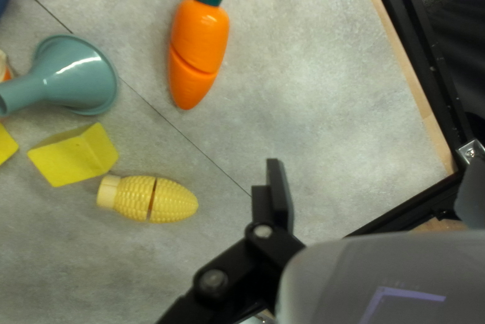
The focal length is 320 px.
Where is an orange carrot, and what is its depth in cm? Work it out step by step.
Pixel: (201, 39)
Endpoints: (168, 51), (223, 57)
Apparent span = √((223 − 168)² + (57 − 51)²) = 55 px
True span ≈ 3.3 cm
Distance = focal length × true span / apparent span = 320 × 3.3 / 55 = 19.2 cm
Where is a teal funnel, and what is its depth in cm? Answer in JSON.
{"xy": [81, 75], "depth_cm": 20.0}
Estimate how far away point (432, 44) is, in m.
0.240
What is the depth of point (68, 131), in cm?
23.6
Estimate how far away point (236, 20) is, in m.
0.213
